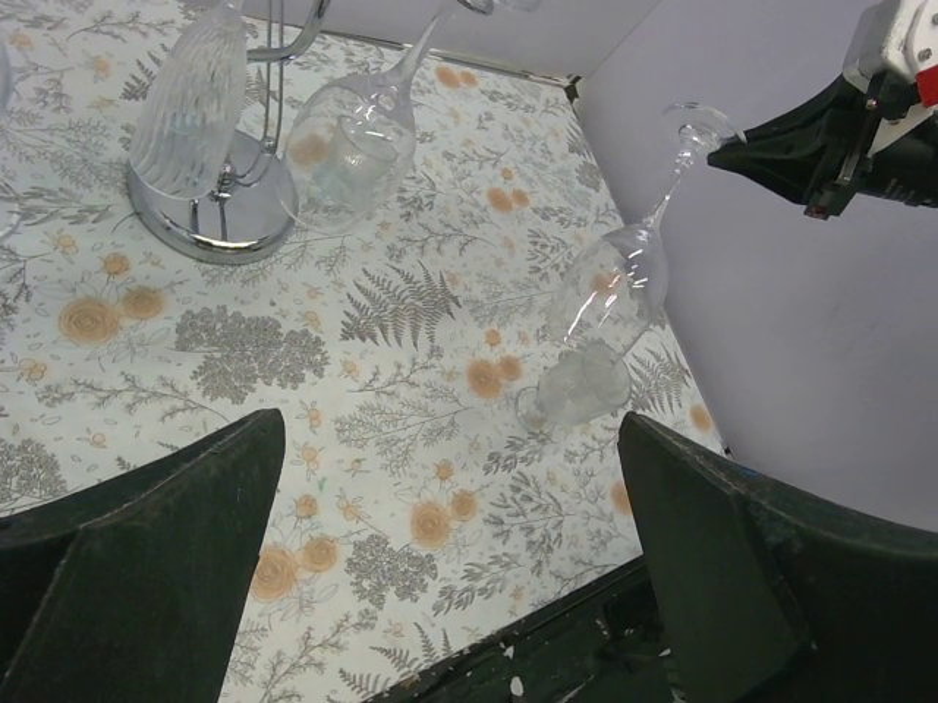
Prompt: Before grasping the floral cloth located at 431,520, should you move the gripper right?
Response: No

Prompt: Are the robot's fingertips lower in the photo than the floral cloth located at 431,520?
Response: No

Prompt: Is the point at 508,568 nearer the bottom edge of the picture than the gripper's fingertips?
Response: Yes

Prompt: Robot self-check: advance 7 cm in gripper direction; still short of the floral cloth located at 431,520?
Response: Yes

